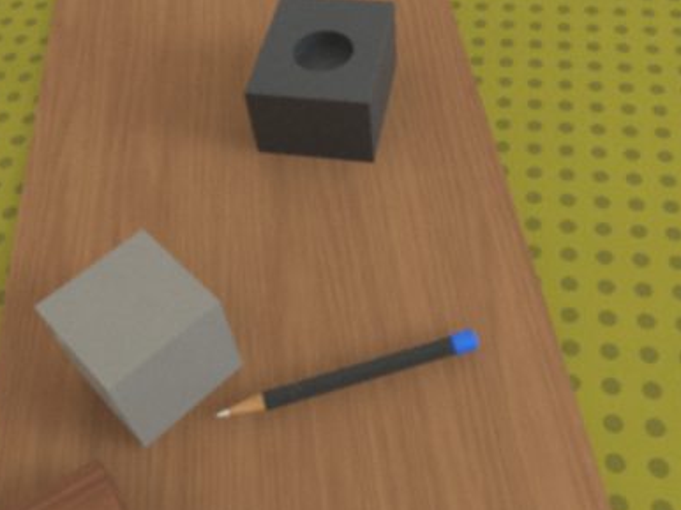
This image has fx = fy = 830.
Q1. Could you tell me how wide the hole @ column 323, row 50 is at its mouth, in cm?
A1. 2.6

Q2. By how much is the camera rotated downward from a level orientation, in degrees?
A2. 54

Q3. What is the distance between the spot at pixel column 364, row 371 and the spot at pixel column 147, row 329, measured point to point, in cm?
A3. 7.7

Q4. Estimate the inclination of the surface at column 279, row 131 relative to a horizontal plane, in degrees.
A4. 90

